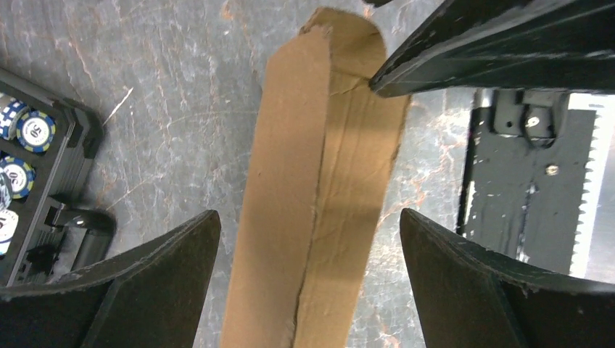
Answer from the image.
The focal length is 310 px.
### Which vertical line of a 3x3 composition grid lies closer to the chip @ (35, 123): right or left?
A. left
B. right
A

### If a marble started at the chip @ (35, 123) and rolled straight toward the right edge of the photo, would it cross the photo's centre line?
A. yes
B. no
A

